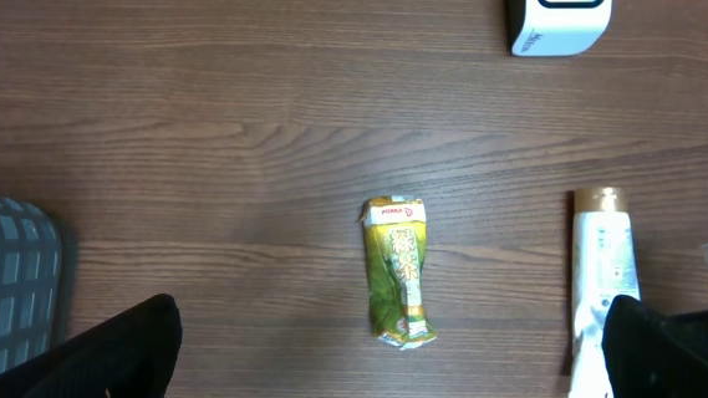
Operator: What would a ruler say the green packet is, lengthwise?
Robot: ~13.6 centimetres.
Operator: the depth at the white tube?
Robot: ~38.3 centimetres.
Operator: What distance separates the green packet at pixel (x=396, y=225) from the white tube at pixel (x=602, y=263)?
Robot: ~20.1 centimetres.
